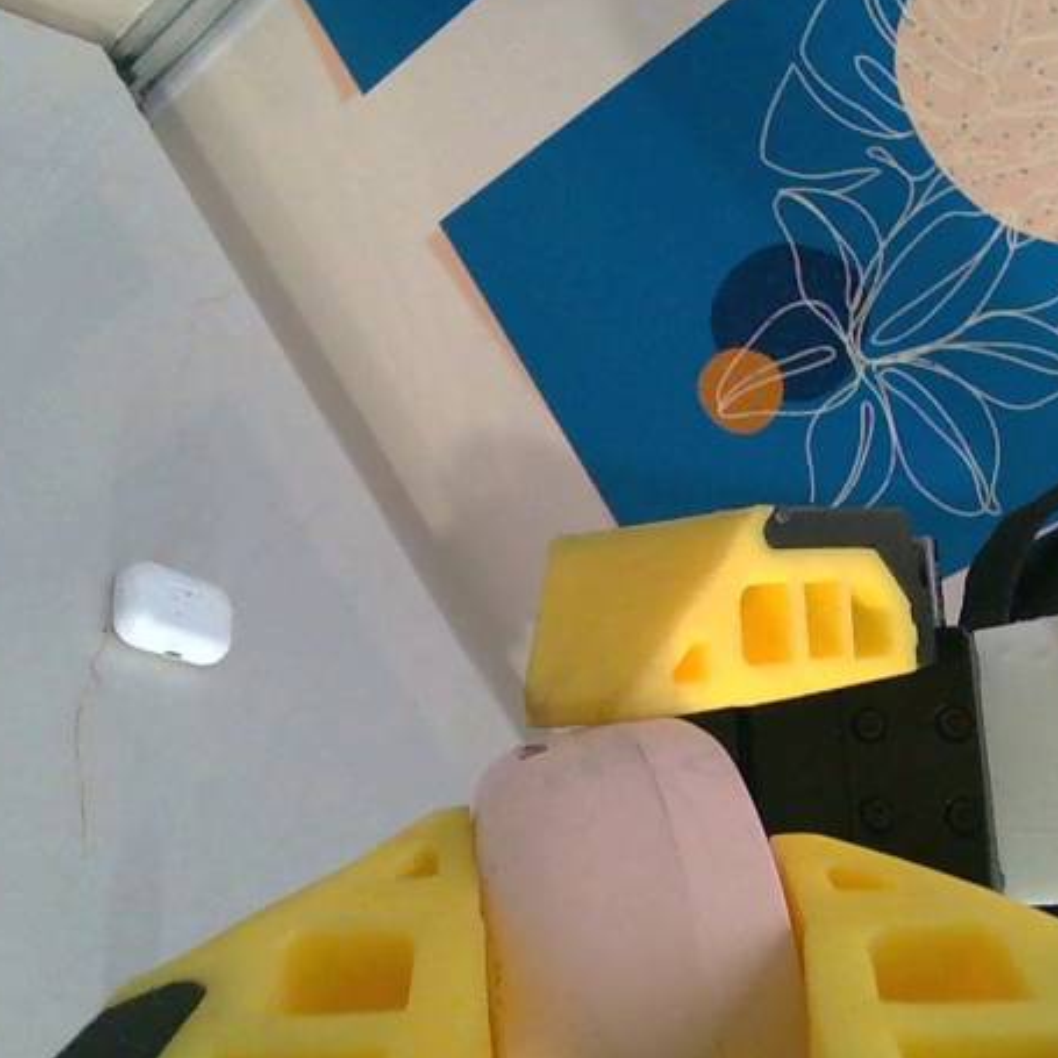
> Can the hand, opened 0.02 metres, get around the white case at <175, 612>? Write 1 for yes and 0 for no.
0
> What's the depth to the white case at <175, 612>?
Roughly 0.440 metres
